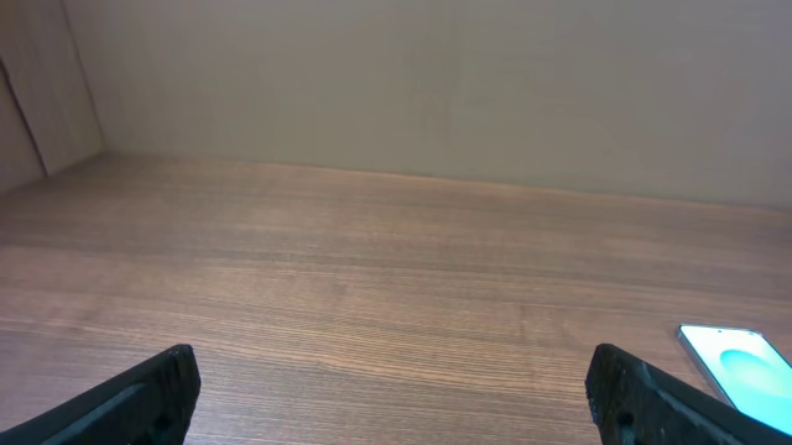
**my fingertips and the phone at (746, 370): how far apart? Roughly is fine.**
36 cm

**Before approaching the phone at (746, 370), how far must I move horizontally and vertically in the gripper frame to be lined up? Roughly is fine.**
28 cm to the right and 17 cm down

